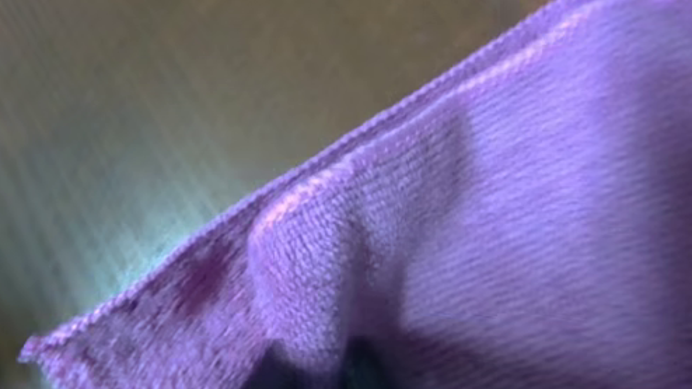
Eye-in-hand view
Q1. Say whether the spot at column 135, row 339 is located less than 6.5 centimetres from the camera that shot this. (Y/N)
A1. N

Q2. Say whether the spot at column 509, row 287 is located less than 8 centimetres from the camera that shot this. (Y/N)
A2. N

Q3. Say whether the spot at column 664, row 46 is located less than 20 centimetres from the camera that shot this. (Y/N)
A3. Y

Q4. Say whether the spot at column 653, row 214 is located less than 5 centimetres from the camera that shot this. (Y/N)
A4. N

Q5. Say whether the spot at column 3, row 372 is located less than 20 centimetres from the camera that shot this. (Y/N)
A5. Y

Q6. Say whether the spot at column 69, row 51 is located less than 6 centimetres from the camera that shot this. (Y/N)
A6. N

